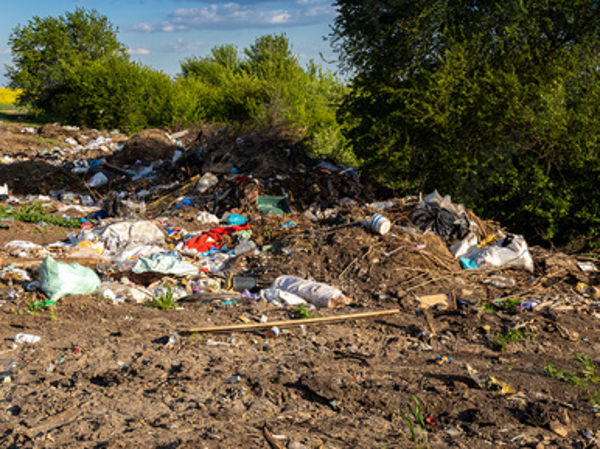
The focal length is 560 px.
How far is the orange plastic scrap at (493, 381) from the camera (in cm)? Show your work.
Opposite edges: (466, 367), (515, 392)
True size ≈ 36.1 cm
Size in the image = sqrt((515 - 466)^2 + (392 - 367)^2) = 55 px
Depth = focal length * true size / size in the image = 560 * 36.1 / 55 = 367.6 cm
